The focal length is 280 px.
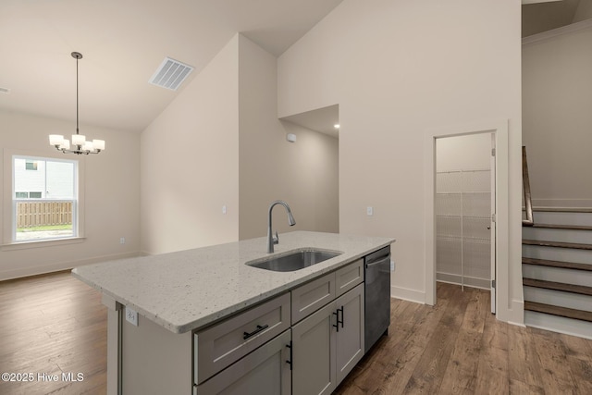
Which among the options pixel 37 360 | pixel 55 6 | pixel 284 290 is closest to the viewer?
pixel 284 290

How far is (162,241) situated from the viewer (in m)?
5.46

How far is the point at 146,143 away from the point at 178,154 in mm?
1321

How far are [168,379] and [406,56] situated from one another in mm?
3929

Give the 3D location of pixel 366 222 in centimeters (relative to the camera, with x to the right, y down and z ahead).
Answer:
(95, 34, 379)

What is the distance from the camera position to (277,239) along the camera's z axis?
2143mm

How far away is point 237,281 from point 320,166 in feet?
14.8

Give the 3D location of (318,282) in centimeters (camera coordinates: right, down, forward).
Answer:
(13, 48, 158)

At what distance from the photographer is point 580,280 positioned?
9.41 ft

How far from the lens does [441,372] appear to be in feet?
6.77

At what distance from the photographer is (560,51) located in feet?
13.8

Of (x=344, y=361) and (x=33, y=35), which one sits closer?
(x=344, y=361)

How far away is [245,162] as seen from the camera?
4.06 metres

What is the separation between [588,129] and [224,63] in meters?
5.33

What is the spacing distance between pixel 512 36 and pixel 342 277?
3.06 metres

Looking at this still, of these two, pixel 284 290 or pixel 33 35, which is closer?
pixel 284 290

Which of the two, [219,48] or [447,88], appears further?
[219,48]

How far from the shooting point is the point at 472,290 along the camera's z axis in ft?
12.7

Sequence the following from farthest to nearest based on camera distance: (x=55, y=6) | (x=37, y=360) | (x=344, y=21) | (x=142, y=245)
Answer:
(x=142, y=245), (x=344, y=21), (x=55, y=6), (x=37, y=360)

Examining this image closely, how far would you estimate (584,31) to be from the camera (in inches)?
159

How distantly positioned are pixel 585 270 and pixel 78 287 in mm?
6225

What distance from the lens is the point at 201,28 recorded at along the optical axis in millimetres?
3719

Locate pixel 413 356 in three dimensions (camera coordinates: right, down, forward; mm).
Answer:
(945, 1275, 2258)
